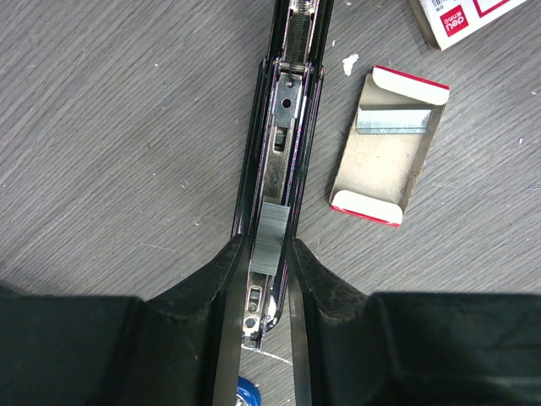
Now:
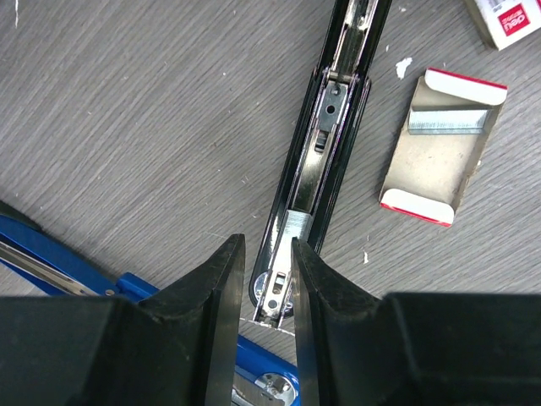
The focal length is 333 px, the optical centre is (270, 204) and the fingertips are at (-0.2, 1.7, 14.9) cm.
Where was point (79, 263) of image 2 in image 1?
out of view
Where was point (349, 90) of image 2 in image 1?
[304, 81]
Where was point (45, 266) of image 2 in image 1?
out of view
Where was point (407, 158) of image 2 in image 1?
[355, 158]
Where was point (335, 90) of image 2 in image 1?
[288, 81]
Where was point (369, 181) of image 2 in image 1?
[319, 182]
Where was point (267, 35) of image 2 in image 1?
[204, 22]
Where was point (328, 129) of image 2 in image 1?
[286, 125]
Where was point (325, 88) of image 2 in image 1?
[277, 80]
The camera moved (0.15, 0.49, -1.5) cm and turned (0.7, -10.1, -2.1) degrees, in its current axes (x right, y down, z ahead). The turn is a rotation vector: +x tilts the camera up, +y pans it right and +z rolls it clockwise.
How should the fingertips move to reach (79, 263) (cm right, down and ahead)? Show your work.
Match in image 1: out of view, so can't triangulate
Depth by eye ≈ 23.0 cm
Right of the camera ≈ -13.4 cm
Down from the camera ≈ 4.1 cm
From the fingertips = (right, down, depth) − fingertips = (-13.4, 4.1, 23.0) − (-0.2, 1.7, 14.9) = (-13.2, 2.4, 8.1) cm
Is that point where the fingertips would close? no
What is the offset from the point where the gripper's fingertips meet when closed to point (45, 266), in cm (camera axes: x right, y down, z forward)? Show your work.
Match in image 1: out of view, so can't triangulate
Depth by eye ≈ 22.1 cm
Right of the camera ≈ -15.2 cm
Down from the camera ≈ 4.2 cm
From the fingertips = (right, down, depth) − fingertips = (-15.2, 4.2, 22.1) − (-0.2, 1.7, 14.9) = (-15.0, 2.5, 7.2) cm
Is that point where the fingertips would close? no
